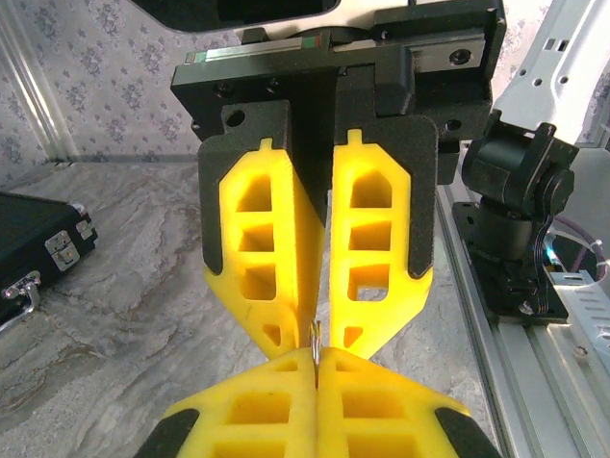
Input: Guess how far the spot at [552, 391] is from the lens. Give it in m. Format: JSON
Output: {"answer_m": 0.287}
Input: how far away is the spot at [123, 157] from the camera in this shot
Give it in m. Format: JSON
Output: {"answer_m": 0.785}
Input: Check: the spot at [414, 272] nearer than 0.17 m to camera? Format: JSON
Output: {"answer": true}
Input: Can you see whether the spot at [108, 67] or the spot at [248, 208] is farther from the camera? Format: JSON
Output: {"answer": "spot at [108, 67]"}
Input: The spot at [123, 157] to the spot at [108, 67], how far (m)? Format: JSON
Output: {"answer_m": 0.177}
